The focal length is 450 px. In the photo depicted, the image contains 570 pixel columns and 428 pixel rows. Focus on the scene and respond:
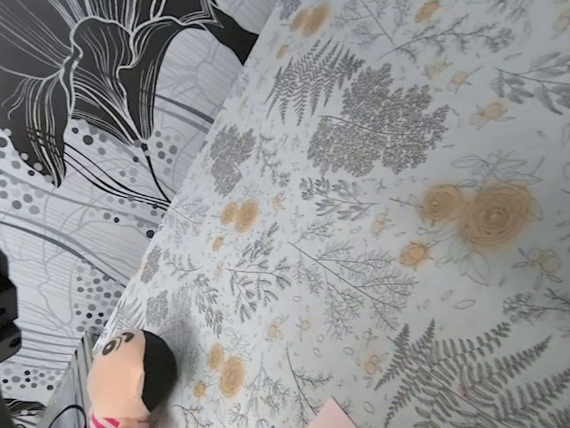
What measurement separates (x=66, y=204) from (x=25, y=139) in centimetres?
11.3

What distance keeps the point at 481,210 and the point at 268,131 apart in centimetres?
30.3

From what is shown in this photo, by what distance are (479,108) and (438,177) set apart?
51 mm

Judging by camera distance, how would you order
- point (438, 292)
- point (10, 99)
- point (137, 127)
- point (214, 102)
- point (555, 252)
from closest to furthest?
1. point (555, 252)
2. point (438, 292)
3. point (10, 99)
4. point (137, 127)
5. point (214, 102)

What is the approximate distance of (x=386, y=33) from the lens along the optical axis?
1.622ft

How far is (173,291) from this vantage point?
60.4 cm

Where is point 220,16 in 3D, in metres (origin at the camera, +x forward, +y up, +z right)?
(0.735, 0.276, -0.108)

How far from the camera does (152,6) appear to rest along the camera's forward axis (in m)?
0.682

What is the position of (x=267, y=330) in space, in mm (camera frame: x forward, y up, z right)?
(438, -107, -19)

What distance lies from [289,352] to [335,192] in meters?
0.146

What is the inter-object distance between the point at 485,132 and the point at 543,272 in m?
0.109

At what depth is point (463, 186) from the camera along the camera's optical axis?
358mm

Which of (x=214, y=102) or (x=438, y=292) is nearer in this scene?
(x=438, y=292)

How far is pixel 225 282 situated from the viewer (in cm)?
52.1

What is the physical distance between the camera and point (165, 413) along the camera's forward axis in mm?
503

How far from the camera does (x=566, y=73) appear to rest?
0.343 metres

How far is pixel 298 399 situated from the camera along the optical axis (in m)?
0.376

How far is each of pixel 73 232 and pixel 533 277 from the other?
0.664 meters

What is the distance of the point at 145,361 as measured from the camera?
1.549ft

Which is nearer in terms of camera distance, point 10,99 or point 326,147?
point 326,147

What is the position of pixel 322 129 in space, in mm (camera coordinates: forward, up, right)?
(507, 78, 33)

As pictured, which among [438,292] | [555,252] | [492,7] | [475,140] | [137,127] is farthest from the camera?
[137,127]

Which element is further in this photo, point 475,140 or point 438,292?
point 475,140
